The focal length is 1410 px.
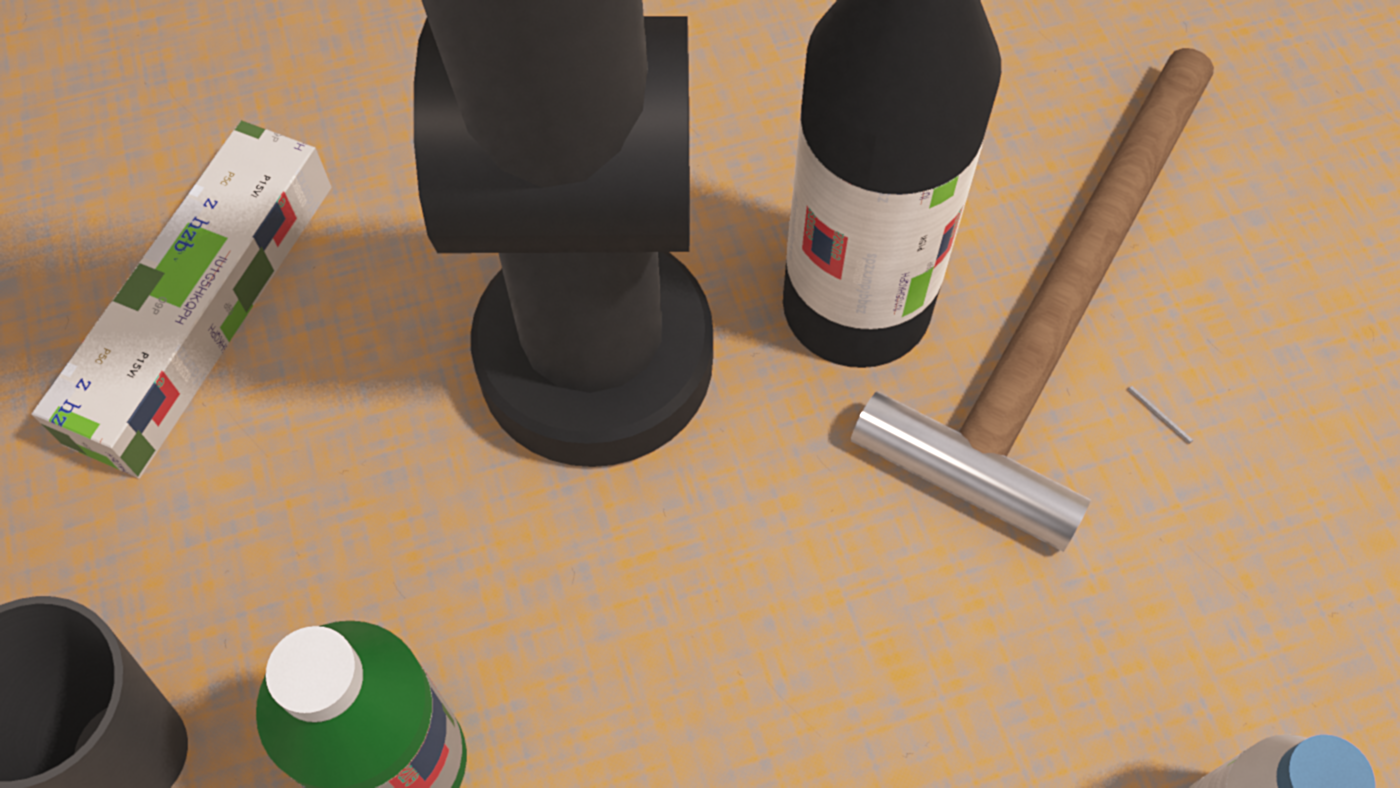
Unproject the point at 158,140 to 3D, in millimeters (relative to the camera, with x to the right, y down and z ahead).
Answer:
(-292, -137, 762)

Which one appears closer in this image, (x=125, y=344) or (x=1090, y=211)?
(x=125, y=344)

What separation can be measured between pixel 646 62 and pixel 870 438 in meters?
0.241

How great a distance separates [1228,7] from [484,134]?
512mm

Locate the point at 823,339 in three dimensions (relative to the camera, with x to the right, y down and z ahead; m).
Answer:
(0.060, -0.026, 0.684)

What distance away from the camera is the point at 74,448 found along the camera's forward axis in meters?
0.675

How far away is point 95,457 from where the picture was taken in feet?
2.207

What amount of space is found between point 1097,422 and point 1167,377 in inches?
1.76

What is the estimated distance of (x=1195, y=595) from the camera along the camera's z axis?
64.6 centimetres

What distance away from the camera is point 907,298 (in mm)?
644

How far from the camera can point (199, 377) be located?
69.1 cm

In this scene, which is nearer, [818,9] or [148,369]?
[148,369]

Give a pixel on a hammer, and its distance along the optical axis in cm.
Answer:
(1042, 337), 67.7 cm

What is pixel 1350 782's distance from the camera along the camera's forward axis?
0.501 meters

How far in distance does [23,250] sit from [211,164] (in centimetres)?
11.4

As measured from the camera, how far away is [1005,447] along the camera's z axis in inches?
25.87

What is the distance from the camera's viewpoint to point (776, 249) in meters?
0.730

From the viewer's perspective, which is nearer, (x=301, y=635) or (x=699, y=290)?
(x=301, y=635)
